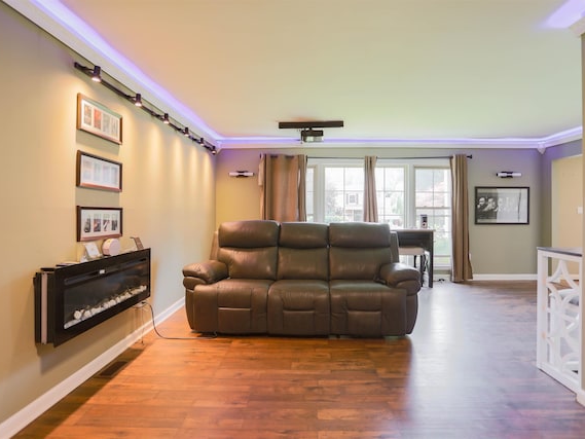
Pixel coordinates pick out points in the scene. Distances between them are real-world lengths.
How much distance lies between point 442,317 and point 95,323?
3449mm

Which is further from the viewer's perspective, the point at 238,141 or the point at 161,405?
the point at 238,141

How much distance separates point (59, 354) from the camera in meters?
2.13

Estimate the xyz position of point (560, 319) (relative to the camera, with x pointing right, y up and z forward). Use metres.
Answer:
(1.95, -0.72, 2.34)

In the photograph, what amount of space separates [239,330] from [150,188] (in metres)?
1.68

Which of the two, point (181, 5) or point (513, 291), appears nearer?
point (181, 5)

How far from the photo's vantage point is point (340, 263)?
3669 millimetres

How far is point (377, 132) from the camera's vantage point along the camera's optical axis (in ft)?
17.1

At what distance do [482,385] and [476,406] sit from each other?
12.3 inches

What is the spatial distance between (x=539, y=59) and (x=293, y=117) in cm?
270

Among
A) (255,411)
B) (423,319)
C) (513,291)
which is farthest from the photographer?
(513,291)

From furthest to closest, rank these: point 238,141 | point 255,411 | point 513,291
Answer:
point 238,141 > point 513,291 > point 255,411

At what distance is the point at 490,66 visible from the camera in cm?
281

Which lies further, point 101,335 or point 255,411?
point 101,335

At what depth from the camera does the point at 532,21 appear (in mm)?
2160

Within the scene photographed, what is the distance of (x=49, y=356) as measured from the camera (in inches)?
81.0

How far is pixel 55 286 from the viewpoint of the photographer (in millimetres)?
1911

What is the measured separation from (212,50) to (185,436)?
2634 mm

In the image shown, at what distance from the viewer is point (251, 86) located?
336 cm

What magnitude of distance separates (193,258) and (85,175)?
245 centimetres

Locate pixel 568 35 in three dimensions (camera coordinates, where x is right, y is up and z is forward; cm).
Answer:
(198, 132, 232)

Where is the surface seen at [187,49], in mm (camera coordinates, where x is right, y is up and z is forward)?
(-823, 1334, 2598)

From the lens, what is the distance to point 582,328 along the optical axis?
2.02m
